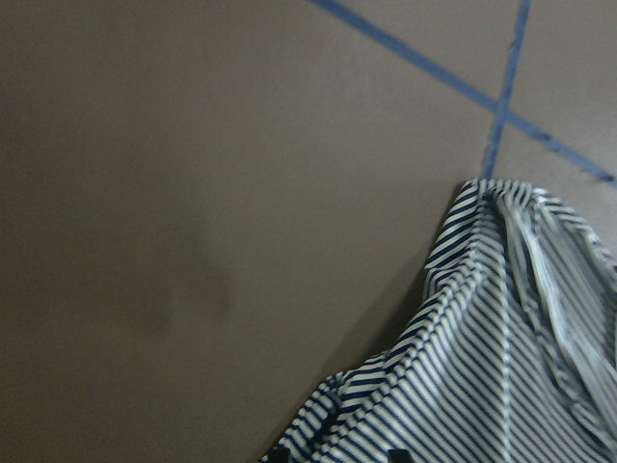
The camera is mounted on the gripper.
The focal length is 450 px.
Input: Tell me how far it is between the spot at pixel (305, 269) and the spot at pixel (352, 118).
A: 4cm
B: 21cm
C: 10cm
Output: C
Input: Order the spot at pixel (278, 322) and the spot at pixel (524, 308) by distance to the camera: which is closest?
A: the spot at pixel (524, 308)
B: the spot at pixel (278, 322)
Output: B
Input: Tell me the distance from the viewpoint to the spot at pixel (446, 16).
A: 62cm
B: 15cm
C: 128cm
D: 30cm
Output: D
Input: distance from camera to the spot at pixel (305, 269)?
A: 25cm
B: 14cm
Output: A
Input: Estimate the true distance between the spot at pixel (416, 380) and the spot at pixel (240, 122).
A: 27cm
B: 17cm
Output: B
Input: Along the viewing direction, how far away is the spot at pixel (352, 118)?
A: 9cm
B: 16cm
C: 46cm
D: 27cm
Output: D
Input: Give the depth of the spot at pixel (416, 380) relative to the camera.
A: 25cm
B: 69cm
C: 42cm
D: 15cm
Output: A
